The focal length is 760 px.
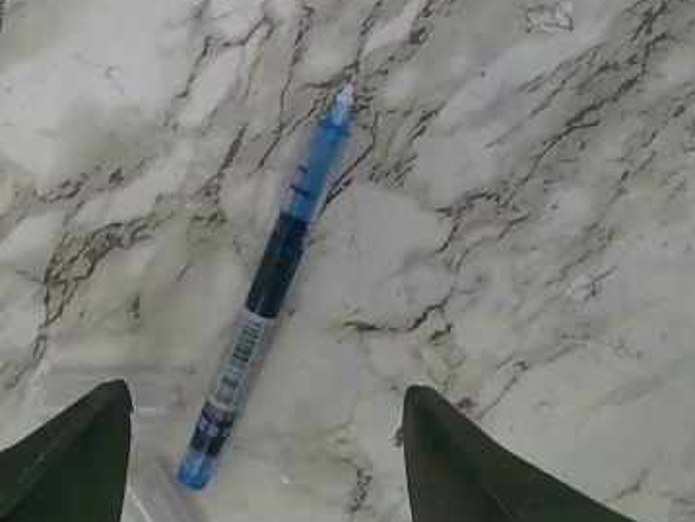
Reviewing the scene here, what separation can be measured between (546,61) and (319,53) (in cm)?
5.6

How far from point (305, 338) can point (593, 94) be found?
9.7cm

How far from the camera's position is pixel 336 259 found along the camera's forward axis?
20.5 cm

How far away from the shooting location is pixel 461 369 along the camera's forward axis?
0.21 m

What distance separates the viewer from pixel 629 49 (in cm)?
19.1

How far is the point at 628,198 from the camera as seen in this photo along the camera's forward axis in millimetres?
199

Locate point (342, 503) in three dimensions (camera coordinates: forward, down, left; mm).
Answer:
(223, 72, 1)

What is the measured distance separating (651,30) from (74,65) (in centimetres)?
14.4

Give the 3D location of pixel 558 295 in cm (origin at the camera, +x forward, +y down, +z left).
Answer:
(20.6, 0.9, -5.6)

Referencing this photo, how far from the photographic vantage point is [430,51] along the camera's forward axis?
193 millimetres

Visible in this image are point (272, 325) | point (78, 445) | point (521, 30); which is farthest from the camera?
point (272, 325)

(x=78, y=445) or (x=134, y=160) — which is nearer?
(x=78, y=445)

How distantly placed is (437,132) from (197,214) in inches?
2.62

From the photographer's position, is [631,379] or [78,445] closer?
[78,445]

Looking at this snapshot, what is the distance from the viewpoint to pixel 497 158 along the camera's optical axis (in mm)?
198

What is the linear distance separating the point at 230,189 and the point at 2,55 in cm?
6.9

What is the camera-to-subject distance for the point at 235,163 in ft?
0.66

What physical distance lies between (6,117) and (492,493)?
0.17m

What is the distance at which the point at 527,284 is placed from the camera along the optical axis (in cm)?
20.5

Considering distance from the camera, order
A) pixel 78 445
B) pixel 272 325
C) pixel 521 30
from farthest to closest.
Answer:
pixel 272 325 > pixel 521 30 > pixel 78 445

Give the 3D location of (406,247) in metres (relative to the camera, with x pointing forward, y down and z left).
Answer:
(0.204, -0.003, -0.015)

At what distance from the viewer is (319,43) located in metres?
0.19
